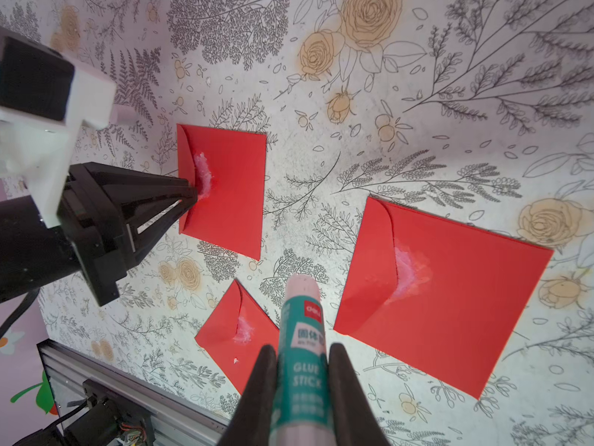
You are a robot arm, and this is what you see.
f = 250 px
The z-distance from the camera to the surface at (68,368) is 20.6 in.
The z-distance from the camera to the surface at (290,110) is 7.7 in.
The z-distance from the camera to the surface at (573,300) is 5.5 in.
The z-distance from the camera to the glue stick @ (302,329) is 3.3 in.
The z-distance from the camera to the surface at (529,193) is 5.5 in.
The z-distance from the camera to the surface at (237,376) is 11.5 in.
